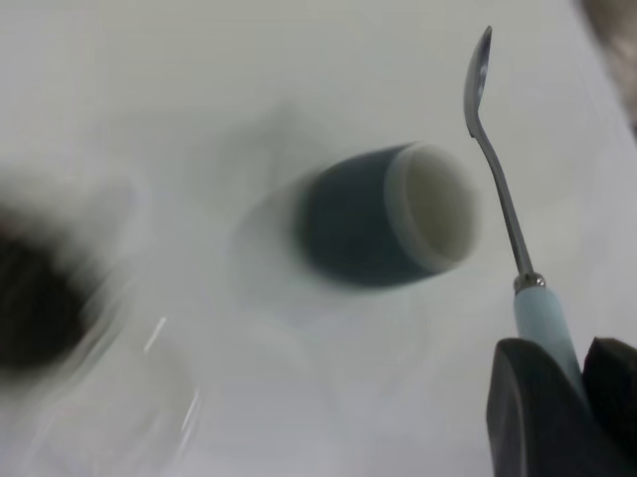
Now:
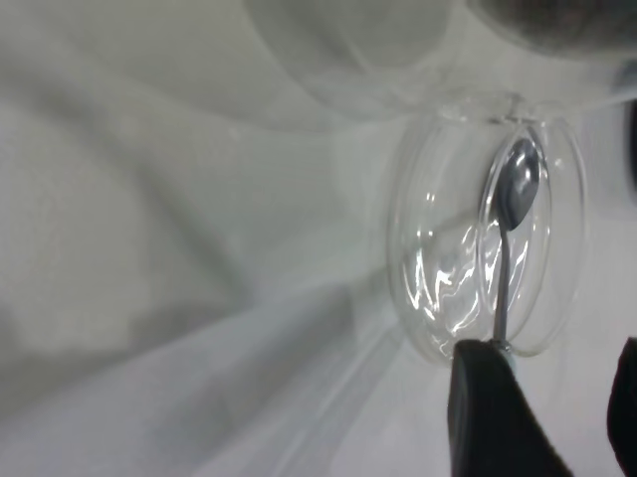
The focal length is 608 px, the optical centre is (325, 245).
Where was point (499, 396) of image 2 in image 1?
on the gripper
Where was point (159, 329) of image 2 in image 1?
out of view
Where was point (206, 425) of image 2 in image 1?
out of view
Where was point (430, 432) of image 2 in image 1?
out of view
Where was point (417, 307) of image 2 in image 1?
out of view
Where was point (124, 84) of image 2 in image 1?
out of view
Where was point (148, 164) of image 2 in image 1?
out of view
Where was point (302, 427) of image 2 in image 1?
out of view
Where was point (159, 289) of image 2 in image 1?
out of view
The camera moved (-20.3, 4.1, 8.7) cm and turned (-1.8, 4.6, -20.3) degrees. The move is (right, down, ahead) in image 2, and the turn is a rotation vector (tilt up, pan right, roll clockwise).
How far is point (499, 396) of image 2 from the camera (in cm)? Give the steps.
In image 1: it moves with the camera, so can't triangulate
Depth by eye ≈ 10.0 cm
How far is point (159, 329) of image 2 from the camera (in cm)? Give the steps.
In image 1: out of view, so can't triangulate
Depth by eye ≈ 12.9 cm
